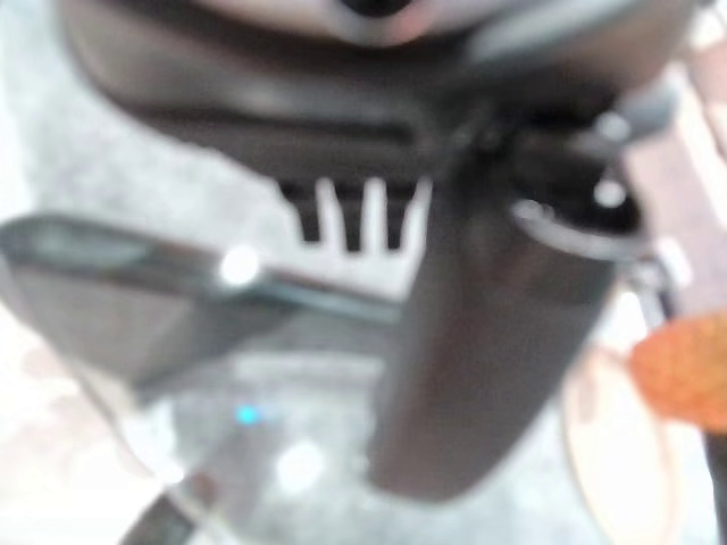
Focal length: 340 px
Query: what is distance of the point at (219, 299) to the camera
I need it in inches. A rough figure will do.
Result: 8 in.
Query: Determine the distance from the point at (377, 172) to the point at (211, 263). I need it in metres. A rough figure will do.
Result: 0.17 m.
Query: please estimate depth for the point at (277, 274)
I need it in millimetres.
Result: 217 mm.
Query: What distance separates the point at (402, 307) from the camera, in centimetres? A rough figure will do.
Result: 8 cm.
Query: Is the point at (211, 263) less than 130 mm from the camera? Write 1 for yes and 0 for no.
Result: 0
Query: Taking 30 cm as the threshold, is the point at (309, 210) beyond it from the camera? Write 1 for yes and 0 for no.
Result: 0
